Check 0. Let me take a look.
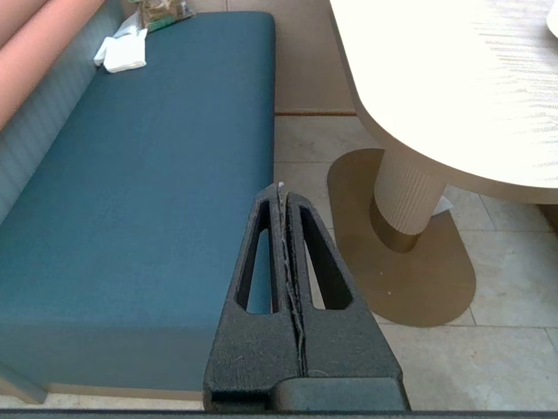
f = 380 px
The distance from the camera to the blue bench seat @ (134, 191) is 67.9 cm.
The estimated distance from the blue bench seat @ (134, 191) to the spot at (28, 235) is 18.8 cm.
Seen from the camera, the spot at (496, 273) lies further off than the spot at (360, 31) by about 65.8 cm.
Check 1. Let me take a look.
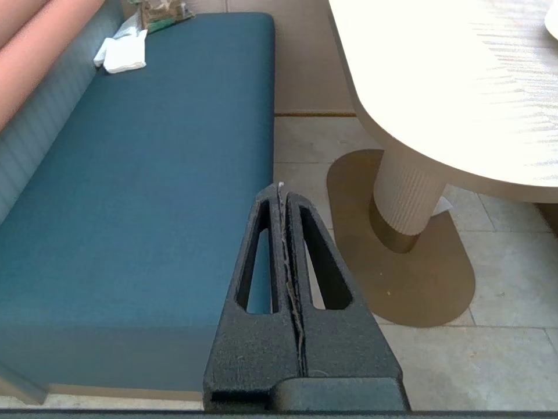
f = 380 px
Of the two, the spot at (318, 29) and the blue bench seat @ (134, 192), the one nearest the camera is the blue bench seat @ (134, 192).
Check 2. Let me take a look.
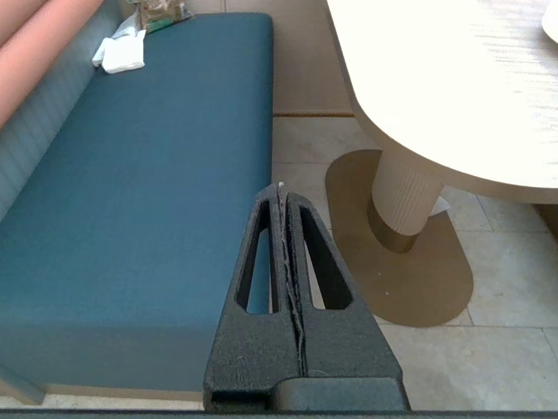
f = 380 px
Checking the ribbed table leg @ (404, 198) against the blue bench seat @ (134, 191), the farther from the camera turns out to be the ribbed table leg.
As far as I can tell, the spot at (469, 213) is 136.1 cm from the camera.
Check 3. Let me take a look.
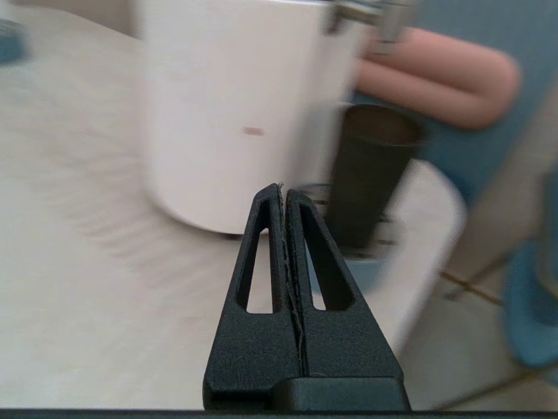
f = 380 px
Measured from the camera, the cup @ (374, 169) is 31.0 cm away.
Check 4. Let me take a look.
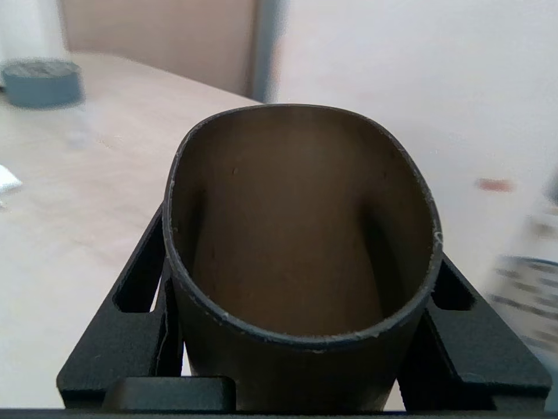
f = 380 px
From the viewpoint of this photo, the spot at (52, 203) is 36.9 cm away.
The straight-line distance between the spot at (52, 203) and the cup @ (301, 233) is 32.9 cm.
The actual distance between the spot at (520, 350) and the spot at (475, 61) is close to 14.0 cm.
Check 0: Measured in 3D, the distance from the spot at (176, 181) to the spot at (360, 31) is 39.8 cm.
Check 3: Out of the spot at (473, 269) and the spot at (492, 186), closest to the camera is the spot at (492, 186).
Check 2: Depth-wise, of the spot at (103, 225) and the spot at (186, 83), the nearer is the spot at (103, 225).
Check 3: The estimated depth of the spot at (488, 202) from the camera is 119.6 cm.
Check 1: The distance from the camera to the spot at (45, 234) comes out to 60.4 cm.
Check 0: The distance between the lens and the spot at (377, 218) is 117.5 cm.
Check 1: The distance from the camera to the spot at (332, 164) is 147.3 cm.
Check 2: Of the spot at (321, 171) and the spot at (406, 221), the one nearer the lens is the spot at (406, 221).
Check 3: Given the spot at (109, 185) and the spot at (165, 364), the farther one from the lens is the spot at (109, 185).
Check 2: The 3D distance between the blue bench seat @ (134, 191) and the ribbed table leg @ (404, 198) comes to 68.9 cm.
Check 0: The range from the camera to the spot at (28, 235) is 60.0 cm.
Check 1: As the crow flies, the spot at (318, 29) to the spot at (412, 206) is 78.9 cm.
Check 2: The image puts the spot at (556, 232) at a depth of 130.9 cm.
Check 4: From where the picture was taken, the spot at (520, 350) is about 8.2 cm away.
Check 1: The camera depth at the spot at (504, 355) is 103.0 cm.
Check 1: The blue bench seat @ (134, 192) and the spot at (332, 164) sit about 93.0 cm from each other.
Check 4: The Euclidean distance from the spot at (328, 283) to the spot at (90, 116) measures 57.4 cm.
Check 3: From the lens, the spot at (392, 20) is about 28.3 cm away.
